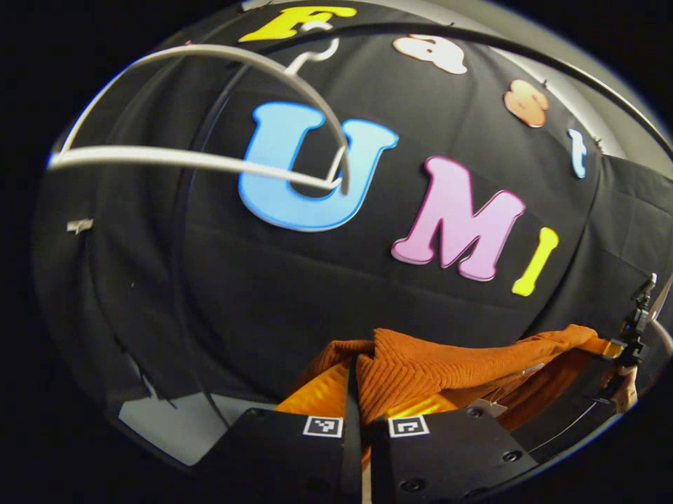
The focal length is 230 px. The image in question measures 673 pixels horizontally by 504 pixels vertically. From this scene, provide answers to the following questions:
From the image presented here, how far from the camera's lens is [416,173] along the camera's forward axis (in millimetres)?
443

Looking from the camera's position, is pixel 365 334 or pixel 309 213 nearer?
pixel 309 213

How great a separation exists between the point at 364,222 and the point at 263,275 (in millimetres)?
267

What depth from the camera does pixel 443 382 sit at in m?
0.088

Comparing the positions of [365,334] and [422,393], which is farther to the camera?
[365,334]

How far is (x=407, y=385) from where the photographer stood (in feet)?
0.283

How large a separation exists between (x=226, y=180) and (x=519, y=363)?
0.555 meters

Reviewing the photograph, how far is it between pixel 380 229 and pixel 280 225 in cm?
21.6

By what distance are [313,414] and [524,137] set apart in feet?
2.582

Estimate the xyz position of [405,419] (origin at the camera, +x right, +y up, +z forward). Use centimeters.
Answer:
(2.3, -7.3, 5.9)

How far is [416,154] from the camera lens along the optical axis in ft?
1.402

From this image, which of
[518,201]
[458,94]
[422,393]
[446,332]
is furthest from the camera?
[446,332]

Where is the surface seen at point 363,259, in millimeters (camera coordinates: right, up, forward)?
(61, -19, 503)

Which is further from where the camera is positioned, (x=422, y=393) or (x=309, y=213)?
(x=309, y=213)

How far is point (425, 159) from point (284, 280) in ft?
1.474

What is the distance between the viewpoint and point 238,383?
66.4cm

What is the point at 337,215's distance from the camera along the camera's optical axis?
46.2 centimetres

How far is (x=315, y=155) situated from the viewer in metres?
0.421

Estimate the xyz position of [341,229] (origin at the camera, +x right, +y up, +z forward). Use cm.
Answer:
(0.9, 5.3, 47.6)

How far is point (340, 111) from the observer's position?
0.388m

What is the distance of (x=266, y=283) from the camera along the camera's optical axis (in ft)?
1.678

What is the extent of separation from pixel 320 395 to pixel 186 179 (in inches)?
21.25

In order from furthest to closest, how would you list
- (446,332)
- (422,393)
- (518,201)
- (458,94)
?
1. (446,332)
2. (518,201)
3. (458,94)
4. (422,393)
